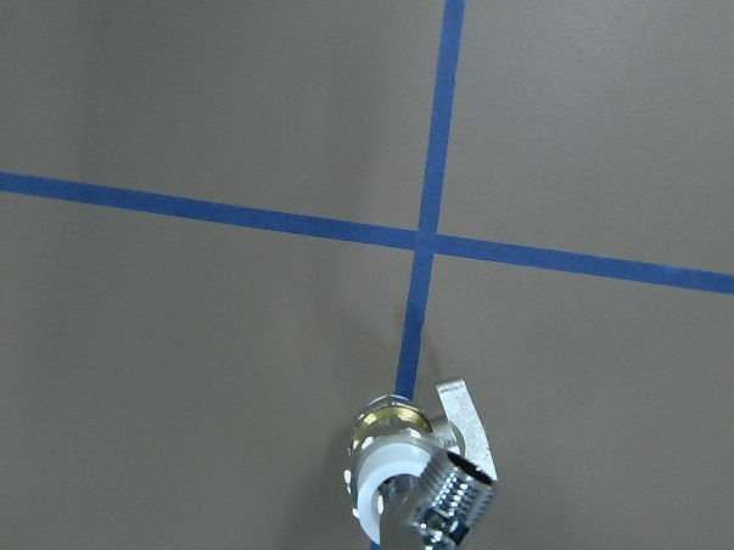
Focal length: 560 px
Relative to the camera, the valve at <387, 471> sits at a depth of 19.6 cm.
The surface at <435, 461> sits 15.8 cm from the camera.
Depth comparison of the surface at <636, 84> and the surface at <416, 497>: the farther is the surface at <636, 84>.
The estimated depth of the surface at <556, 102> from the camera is 28.1 cm.
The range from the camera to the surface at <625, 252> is 28.3 cm.
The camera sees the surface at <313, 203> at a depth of 28.4 cm.
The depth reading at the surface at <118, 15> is 28.2 cm.
